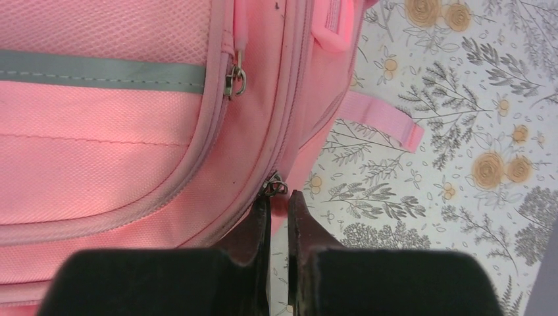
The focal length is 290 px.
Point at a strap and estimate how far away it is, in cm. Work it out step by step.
Location: (365, 108)
Endpoints: (377, 129), (389, 105)
Apparent span = √((389 − 377)² + (129 − 105)²) = 27 px
Actual span ≈ 2.6 cm
Distance from the camera = focal length × actual span ÷ apparent span = 290 × 2.6 ÷ 27 = 27.9 cm
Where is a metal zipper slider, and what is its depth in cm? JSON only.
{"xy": [274, 187], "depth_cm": 12.5}
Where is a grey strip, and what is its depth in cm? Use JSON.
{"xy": [25, 67], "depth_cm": 9.2}
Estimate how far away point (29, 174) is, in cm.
10.2
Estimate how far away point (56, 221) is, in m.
0.109
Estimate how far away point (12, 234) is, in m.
0.108
